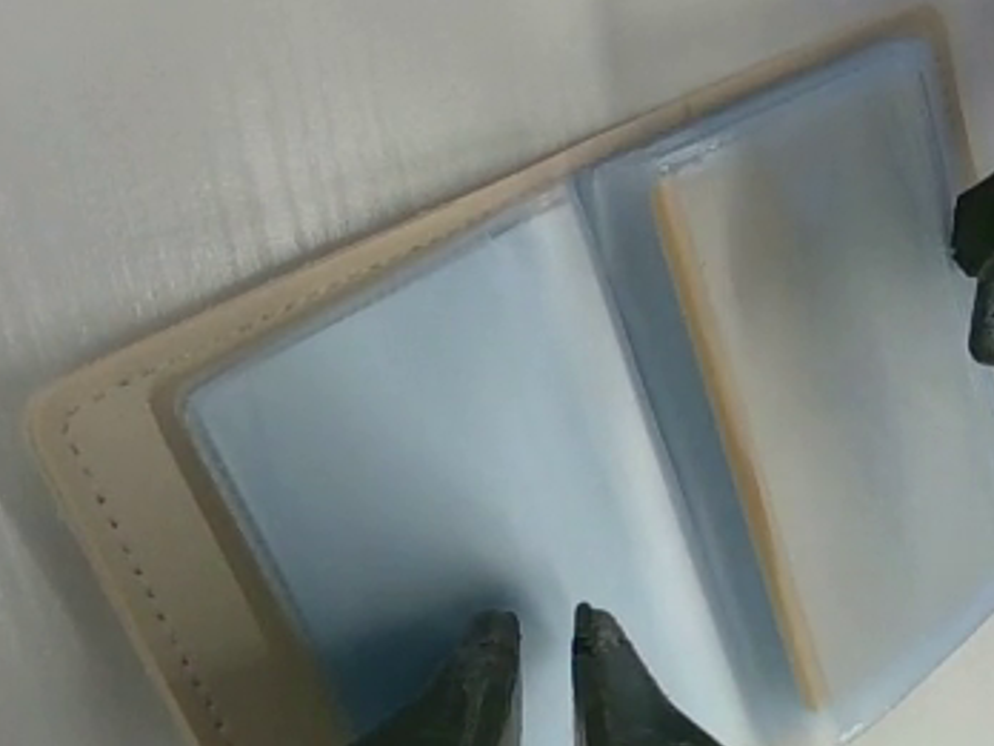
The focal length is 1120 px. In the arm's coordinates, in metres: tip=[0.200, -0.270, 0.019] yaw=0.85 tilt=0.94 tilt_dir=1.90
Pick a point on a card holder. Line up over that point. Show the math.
Card holder: pixel (464, 424)
Going straight down, the gripper lands at: (528, 635)
Offset right in the image ≈ -0.010 m
Offset up in the image ≈ 0.028 m
Image right, in the arm's axes = (cos(yaw), sin(yaw)) = (cos(0.85), sin(0.85)) = (0.660, 0.751)
Image up, in the arm's axes = (-sin(yaw), cos(yaw)) = (-0.751, 0.660)
Move = offset right · image right + offset up · image up = -0.010 · (0.660, 0.751) + 0.028 · (-0.751, 0.660) = (-0.028, 0.011) m
New position = tip + move = (0.200, -0.270) + (-0.028, 0.011) = (0.172, -0.259) m
Distance to move = √((-0.028)² + 0.011²) = 0.030 m
Lined up already (within 0.02 m)? 0.030 ≥ 0.02, so no
